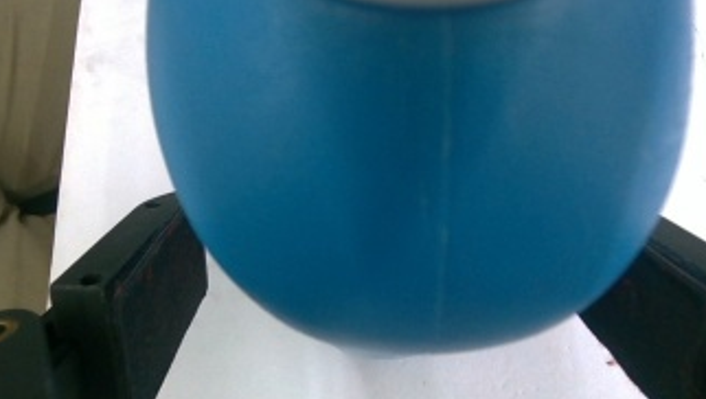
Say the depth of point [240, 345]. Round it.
~8 in
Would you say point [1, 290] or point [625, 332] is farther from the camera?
Point [1, 290]
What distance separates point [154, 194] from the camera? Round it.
~8 in
